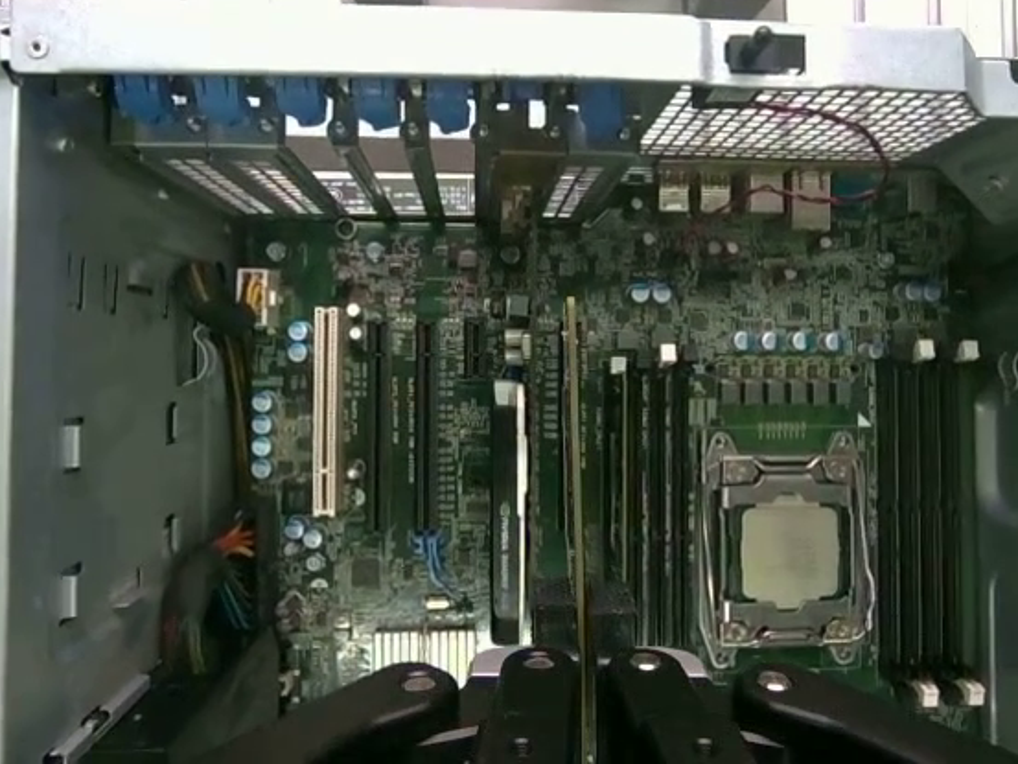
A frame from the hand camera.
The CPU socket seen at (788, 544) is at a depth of 0.32 meters.
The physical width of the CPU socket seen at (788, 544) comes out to 0.08 meters.
